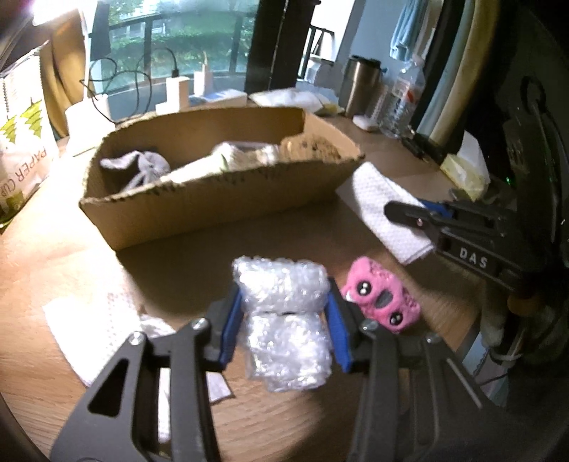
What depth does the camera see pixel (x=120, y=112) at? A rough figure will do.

12 inches

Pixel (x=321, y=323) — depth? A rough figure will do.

4 inches

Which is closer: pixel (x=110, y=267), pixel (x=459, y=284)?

pixel (x=110, y=267)

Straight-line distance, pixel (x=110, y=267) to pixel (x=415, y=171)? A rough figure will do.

19 inches

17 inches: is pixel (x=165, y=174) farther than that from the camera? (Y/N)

N

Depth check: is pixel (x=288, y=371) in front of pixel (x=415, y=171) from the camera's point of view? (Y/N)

Y

